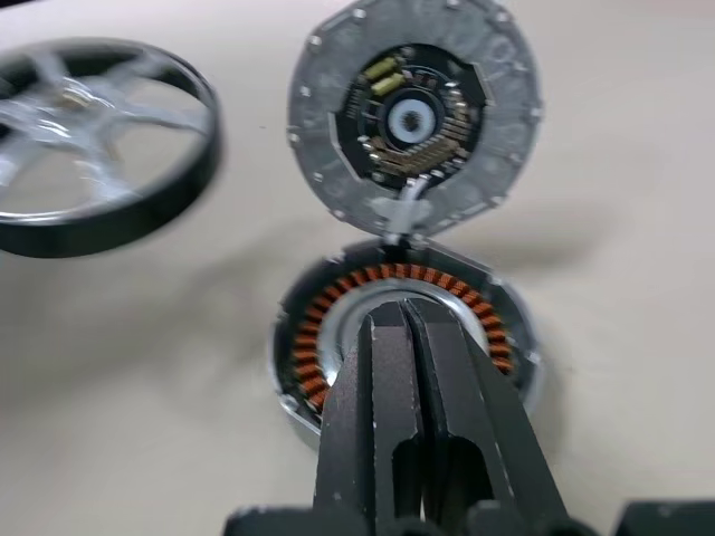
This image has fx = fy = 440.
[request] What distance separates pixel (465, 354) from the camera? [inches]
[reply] 2.9
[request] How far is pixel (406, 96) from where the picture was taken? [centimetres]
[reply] 16.1
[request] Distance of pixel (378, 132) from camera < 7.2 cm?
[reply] No.
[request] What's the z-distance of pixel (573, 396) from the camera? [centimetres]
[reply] 16.7
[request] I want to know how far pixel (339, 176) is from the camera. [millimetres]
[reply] 172
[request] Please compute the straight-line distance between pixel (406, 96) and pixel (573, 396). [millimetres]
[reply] 130
